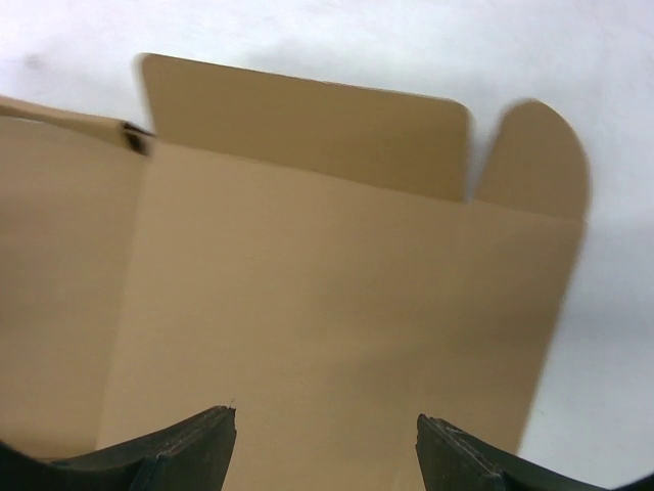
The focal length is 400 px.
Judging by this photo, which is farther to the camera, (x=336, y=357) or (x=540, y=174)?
(x=336, y=357)

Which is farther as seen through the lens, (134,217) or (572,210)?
(134,217)

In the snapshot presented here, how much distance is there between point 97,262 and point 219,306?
0.332 feet

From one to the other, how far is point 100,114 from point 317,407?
0.796 ft

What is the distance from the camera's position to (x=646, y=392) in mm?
205

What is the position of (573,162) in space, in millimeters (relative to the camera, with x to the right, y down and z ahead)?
(122, -40, 195)

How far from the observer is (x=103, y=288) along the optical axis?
288 mm

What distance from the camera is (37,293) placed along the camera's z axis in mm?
303

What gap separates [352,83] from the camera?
21.9 centimetres

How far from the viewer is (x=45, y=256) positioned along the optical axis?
29.8 cm

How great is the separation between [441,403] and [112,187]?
9.95 inches

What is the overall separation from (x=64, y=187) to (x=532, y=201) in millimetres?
302

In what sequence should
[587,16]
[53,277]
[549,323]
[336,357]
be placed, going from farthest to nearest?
[53,277] → [336,357] → [549,323] → [587,16]

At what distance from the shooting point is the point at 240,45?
233mm

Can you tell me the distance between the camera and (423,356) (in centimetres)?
23.4

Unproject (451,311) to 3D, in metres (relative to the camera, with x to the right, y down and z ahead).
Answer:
(0.071, 0.038, 0.226)

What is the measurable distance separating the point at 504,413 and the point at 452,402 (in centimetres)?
2.9

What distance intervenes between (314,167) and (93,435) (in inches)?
10.29

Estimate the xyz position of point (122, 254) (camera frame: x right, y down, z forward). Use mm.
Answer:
(-141, 7, 279)

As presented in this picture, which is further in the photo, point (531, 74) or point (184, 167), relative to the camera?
point (184, 167)

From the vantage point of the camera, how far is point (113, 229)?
27.7 cm

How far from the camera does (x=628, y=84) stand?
183 mm

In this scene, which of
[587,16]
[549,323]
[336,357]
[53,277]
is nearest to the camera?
[587,16]
